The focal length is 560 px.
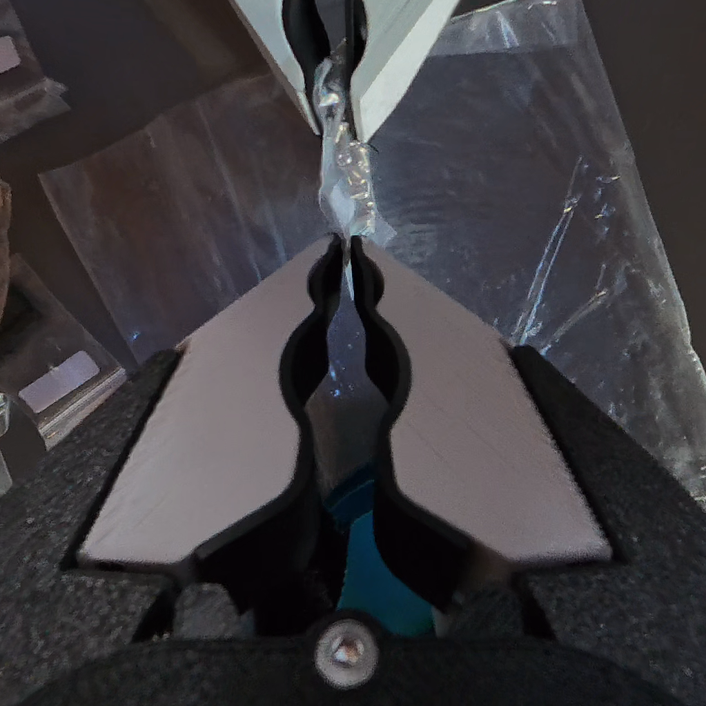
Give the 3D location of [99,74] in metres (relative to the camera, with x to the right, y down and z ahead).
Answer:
(-0.078, -0.086, 0.162)

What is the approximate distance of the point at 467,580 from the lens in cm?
7.2

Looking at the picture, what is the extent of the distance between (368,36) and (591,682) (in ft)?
0.38

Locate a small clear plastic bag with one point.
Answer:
(344, 171)

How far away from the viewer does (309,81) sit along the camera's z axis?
12.6 centimetres

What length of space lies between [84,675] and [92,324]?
0.16 meters

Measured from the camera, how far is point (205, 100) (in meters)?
0.16

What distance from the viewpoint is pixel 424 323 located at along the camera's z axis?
0.10m

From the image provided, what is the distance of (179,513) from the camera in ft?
0.23

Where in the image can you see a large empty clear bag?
(517, 177)

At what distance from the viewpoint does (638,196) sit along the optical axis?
168 millimetres

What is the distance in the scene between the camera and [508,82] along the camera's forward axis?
0.517 feet

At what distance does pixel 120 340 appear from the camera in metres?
0.19

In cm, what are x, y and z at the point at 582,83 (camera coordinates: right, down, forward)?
(6.8, -8.1, 15.7)
